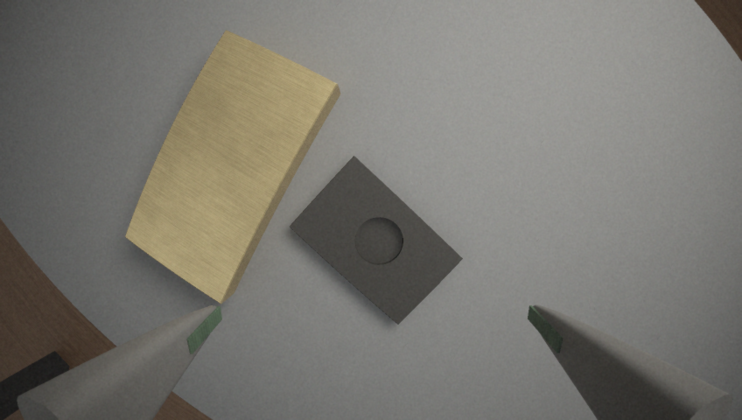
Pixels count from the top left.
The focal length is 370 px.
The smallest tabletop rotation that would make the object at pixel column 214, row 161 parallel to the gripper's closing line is 60°.
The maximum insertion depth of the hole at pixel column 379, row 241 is 0.006 m.
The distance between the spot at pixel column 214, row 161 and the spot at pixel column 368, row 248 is 0.129 m.
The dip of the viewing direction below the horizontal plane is 86°.
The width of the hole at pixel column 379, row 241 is 0.035 m.
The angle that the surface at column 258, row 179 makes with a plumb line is 90°.
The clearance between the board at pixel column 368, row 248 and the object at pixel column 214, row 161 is 0.016 m.
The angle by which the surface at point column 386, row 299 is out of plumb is 90°.
